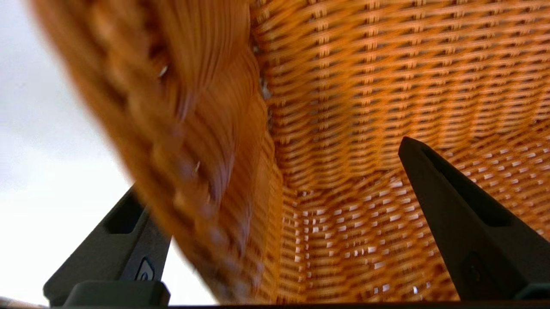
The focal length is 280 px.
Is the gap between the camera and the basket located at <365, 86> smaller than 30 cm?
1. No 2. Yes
2.
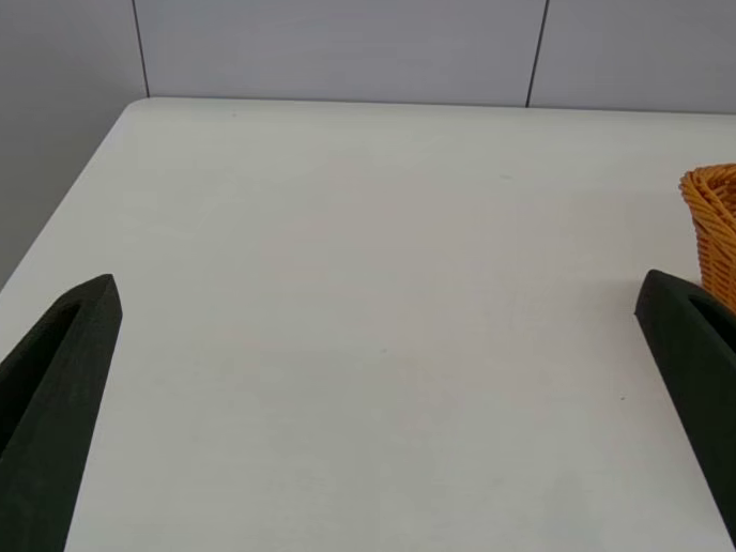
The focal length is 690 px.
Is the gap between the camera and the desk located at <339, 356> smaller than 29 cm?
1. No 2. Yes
1.
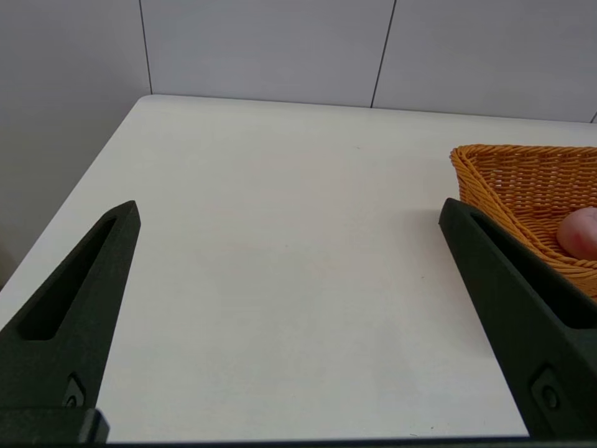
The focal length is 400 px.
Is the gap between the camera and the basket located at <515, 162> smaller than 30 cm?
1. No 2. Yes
1.
